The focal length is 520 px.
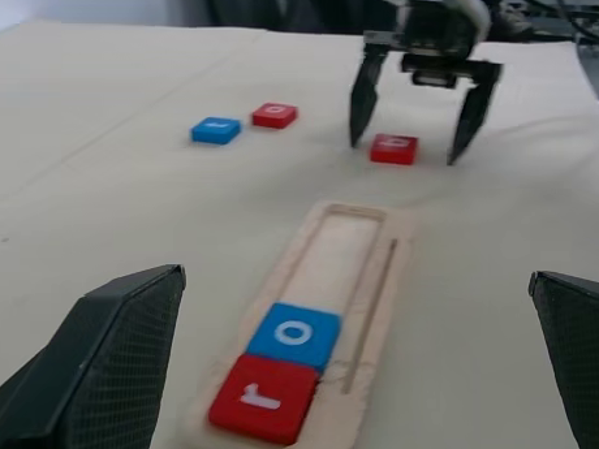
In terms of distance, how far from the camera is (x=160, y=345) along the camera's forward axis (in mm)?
88

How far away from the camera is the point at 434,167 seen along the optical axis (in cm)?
34.6

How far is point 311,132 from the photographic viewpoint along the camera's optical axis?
40.9 cm

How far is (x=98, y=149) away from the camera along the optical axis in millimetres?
394

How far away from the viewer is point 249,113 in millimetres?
447

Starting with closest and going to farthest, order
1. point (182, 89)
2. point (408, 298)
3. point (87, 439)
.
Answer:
1. point (87, 439)
2. point (408, 298)
3. point (182, 89)

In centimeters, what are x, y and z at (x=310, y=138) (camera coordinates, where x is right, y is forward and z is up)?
(0.9, 39.5, 6.5)

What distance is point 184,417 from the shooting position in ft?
0.555

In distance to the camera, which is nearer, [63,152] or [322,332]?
[322,332]

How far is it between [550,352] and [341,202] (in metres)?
0.203

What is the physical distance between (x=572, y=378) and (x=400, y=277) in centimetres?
14.7

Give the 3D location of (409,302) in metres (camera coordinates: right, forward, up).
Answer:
(0.050, 0.229, -0.035)

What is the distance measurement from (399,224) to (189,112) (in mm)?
257

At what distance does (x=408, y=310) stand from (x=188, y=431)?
4.24 inches

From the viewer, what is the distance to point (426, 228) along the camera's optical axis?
0.927ft

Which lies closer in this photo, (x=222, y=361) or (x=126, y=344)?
(x=126, y=344)

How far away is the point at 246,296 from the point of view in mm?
236

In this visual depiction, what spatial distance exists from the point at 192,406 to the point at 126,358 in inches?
4.26

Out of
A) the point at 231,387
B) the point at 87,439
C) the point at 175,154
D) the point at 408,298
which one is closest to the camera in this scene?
the point at 87,439

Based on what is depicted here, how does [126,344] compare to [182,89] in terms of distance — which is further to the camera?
[182,89]

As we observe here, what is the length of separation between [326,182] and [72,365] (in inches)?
10.83

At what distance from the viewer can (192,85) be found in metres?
0.523

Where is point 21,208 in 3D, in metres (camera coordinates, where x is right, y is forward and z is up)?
(-0.166, 0.315, 0.009)
